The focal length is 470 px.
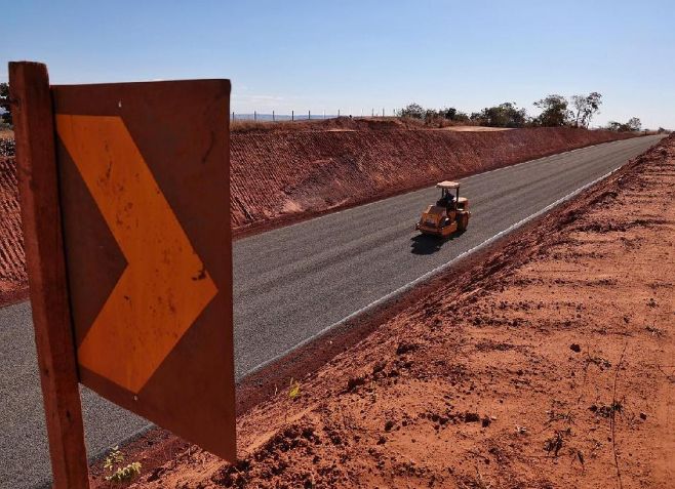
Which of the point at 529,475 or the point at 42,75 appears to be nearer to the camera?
the point at 42,75

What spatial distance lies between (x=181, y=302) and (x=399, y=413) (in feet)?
12.0

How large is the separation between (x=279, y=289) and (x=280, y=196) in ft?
35.0

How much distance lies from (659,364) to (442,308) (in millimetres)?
3850

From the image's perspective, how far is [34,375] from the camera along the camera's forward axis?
8.47 m

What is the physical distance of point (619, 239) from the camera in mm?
9680

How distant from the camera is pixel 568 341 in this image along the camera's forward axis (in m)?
5.75

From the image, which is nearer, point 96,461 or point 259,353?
point 96,461

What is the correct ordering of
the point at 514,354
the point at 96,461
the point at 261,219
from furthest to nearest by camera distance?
the point at 261,219 → the point at 96,461 → the point at 514,354

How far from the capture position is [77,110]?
1717mm

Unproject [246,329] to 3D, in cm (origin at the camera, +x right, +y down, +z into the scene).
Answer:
(-200, 187, 1035)

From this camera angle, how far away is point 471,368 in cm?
538

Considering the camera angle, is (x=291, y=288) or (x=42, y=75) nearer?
(x=42, y=75)

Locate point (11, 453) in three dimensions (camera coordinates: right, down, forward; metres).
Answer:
(-4.62, 2.97, 6.68)

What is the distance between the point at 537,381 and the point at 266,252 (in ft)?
38.1

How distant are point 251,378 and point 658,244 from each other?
8.14m

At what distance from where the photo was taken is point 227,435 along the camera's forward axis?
160cm

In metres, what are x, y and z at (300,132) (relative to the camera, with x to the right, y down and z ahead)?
(-2.16, -6.45, 27.14)

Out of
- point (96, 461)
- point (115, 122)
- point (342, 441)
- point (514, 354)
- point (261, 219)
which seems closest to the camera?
point (115, 122)

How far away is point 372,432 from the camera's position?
14.6ft

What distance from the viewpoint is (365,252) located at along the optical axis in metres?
15.5

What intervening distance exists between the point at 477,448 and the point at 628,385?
1.93 meters

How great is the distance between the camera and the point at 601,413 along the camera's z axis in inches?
173
